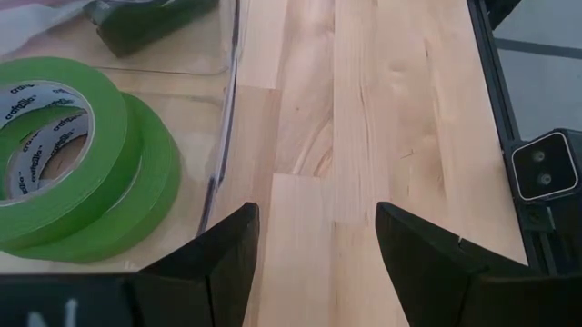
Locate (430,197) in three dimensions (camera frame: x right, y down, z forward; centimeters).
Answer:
(10.8, 2.5, 23.1)

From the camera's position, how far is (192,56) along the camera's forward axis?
0.269 m

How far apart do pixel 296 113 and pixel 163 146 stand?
11.0 centimetres

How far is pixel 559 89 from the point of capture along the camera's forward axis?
1322mm

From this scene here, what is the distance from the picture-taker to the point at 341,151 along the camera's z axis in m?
0.242

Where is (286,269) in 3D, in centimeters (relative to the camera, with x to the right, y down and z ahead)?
(-0.5, 7.2, 20.3)

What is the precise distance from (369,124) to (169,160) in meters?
0.162

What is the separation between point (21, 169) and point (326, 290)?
22.0cm

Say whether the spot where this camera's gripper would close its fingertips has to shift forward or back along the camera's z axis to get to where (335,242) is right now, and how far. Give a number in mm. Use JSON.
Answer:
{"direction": "forward", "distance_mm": 103}

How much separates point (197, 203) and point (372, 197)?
0.132 m

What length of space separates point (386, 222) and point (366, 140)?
0.518 ft

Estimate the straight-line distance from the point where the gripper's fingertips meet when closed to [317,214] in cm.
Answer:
11.2

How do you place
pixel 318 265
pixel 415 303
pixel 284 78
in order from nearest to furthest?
pixel 415 303, pixel 318 265, pixel 284 78

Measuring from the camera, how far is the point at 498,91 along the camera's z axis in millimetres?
279

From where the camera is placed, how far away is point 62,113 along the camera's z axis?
20.6 centimetres

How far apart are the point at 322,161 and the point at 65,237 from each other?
174 mm

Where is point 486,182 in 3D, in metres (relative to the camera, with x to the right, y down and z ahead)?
(0.159, 0.013, 0.240)

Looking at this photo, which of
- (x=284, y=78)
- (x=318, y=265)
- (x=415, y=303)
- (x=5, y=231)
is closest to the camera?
(x=415, y=303)

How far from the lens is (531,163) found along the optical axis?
0.226 metres

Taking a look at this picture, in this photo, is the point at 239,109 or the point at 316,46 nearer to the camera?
the point at 239,109

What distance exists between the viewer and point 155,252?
0.202 meters

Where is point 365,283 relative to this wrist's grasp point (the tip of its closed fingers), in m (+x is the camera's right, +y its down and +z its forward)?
(0.040, 0.063, 0.094)

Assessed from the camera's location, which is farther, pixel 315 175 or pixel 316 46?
pixel 316 46

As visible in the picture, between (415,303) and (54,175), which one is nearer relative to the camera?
(415,303)

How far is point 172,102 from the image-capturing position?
24.8cm

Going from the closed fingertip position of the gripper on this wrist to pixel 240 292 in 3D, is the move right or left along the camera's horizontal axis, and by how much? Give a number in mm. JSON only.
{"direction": "left", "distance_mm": 25}

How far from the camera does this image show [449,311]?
66 millimetres
